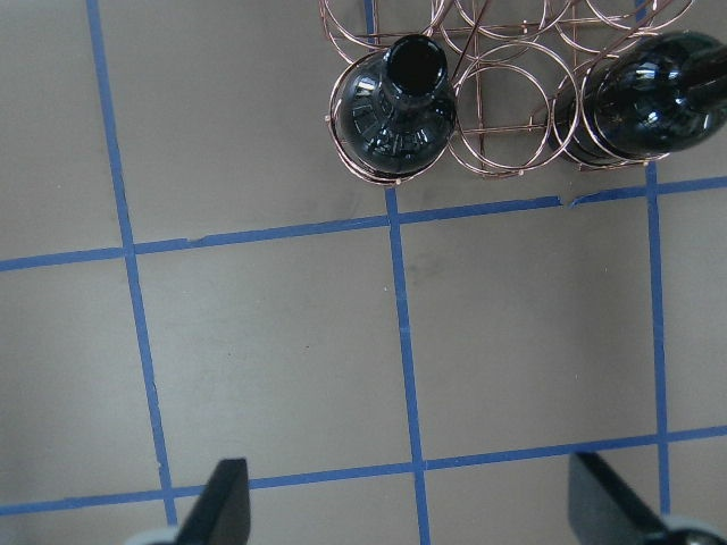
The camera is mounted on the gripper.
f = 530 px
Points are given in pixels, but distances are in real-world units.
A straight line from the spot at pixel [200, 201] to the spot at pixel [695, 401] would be 50.4 centimeters long.
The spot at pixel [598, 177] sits 47.6 centimeters from the camera.
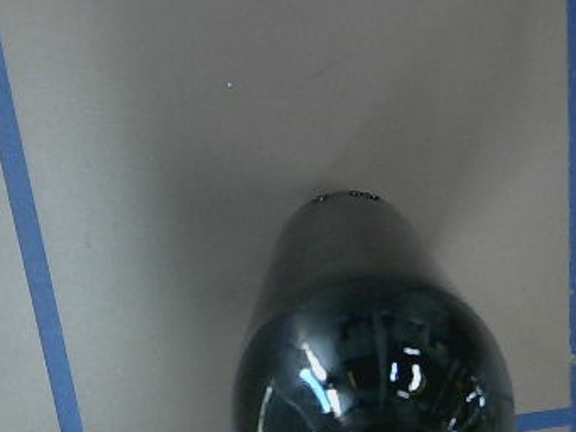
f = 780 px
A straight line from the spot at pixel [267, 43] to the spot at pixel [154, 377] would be 15.7 centimeters long.
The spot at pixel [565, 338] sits 36.1 centimeters from the camera.
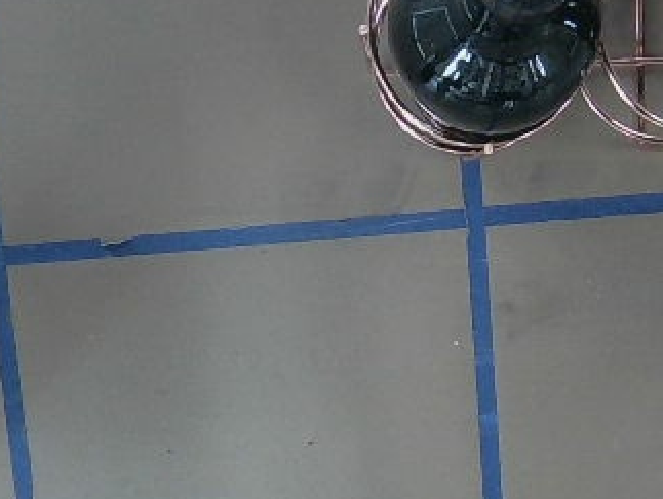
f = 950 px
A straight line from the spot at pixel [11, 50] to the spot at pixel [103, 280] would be 12.1 centimeters long.
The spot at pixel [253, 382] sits 49.0 centimeters from the camera.
